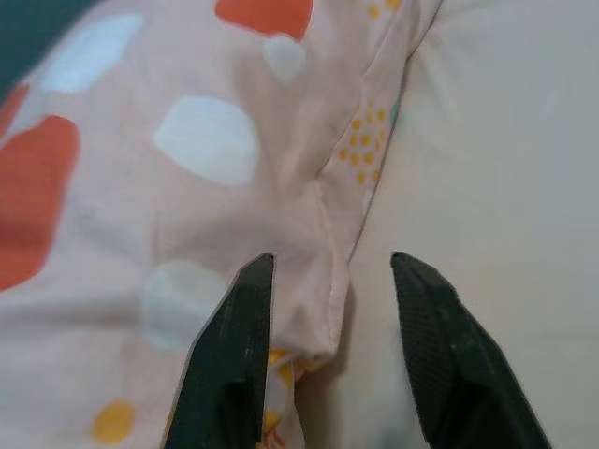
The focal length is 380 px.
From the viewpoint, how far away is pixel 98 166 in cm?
13.5

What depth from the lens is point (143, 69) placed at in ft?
0.507

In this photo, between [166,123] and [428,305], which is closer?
[428,305]

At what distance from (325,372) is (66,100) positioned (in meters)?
0.165

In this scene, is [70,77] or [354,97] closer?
[70,77]

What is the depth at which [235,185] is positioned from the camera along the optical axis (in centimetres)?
14.5

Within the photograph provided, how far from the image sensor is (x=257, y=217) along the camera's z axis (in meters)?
0.149

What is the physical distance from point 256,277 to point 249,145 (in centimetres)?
7.9

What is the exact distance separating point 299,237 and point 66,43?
5.46 inches

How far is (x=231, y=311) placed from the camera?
0.263 feet

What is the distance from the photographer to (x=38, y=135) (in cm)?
14.2

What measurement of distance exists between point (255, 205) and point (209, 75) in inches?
2.32

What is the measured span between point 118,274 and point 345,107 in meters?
0.156

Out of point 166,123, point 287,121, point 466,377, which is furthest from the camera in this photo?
point 287,121

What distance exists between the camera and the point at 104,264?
121 mm

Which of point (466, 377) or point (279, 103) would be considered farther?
point (279, 103)

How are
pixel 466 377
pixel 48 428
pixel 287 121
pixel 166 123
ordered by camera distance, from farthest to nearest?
pixel 287 121, pixel 166 123, pixel 48 428, pixel 466 377

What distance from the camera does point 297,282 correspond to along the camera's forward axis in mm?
156

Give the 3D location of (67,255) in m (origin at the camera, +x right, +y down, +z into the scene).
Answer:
(-0.076, 0.011, 0.122)

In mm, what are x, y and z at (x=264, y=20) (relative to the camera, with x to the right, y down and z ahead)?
(-18, -99, 185)

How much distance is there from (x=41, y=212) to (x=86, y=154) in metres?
0.025

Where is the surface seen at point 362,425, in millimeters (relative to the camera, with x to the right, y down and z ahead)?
(26, 87, 160)

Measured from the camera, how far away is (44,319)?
0.112 metres
